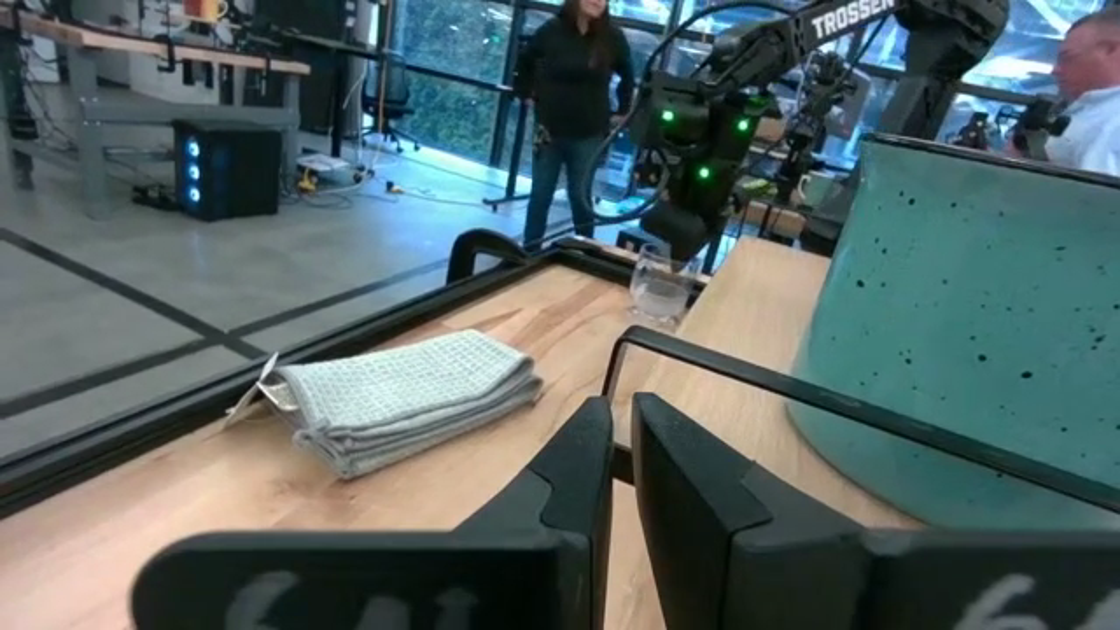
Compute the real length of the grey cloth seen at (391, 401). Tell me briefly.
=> It comes to about 17.8 cm.
